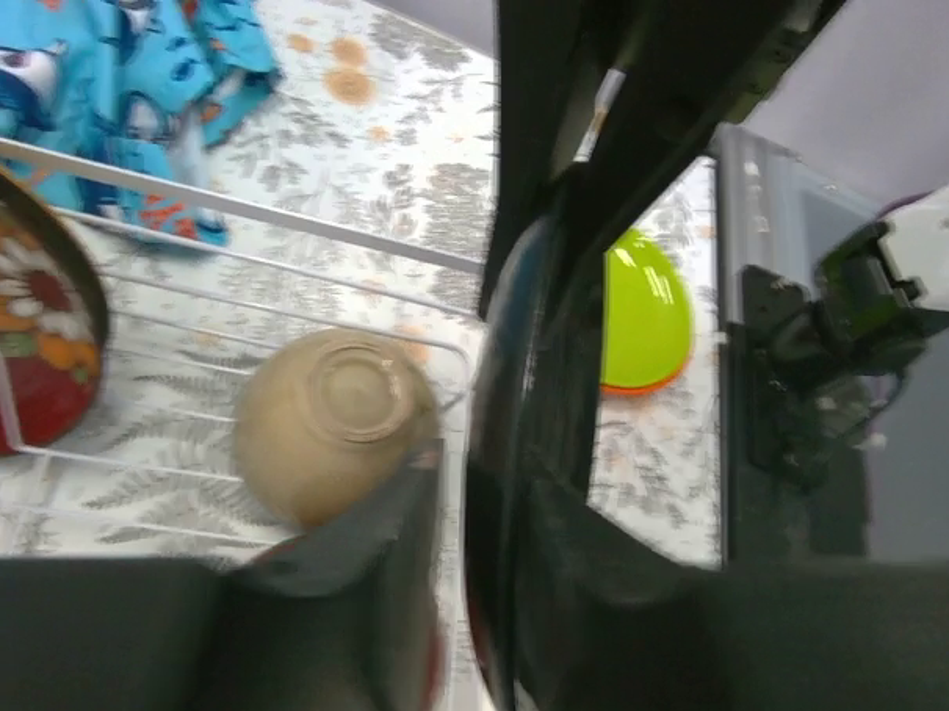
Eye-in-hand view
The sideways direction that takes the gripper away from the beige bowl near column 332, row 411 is right.
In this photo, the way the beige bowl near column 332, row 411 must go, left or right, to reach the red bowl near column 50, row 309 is left.
